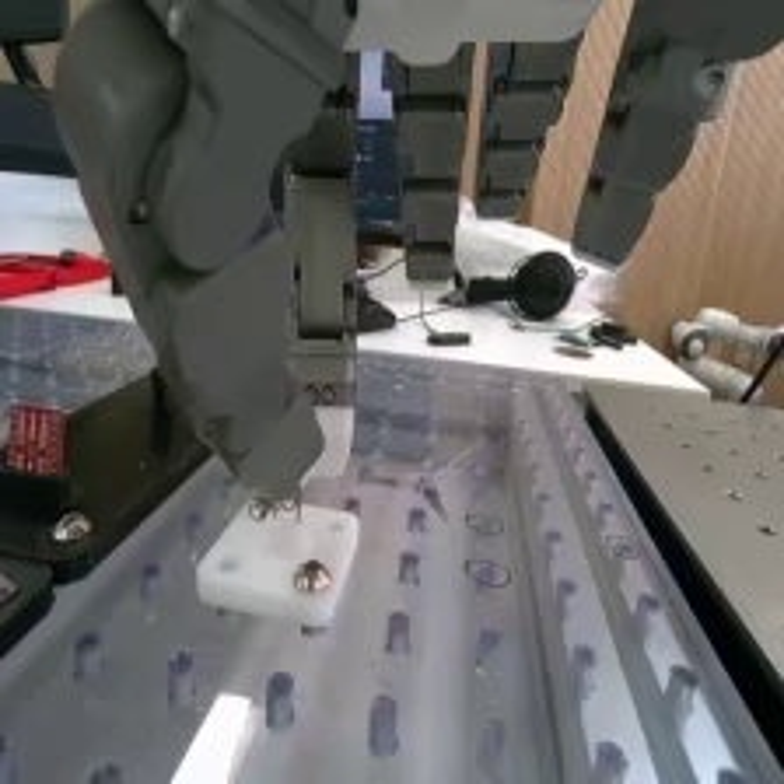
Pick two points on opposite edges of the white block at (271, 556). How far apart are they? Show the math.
Physical size ≈ 4.0 cm
Endpoints: (213, 544), (347, 573)
Size in the image = √((347 − 213)² + (573 − 544)²) = 137 px
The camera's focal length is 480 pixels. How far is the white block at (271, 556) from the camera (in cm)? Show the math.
Depth = focal length × physical size / size in the image = 480 × 4.0 / 137 = 14.0 cm
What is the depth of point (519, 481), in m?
0.208
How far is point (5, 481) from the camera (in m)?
0.153
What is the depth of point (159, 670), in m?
0.111
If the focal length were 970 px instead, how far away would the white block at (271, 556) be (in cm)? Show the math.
Depth = focal length × physical size / size in the image = 970 × 4.0 / 137 = 28.3 cm
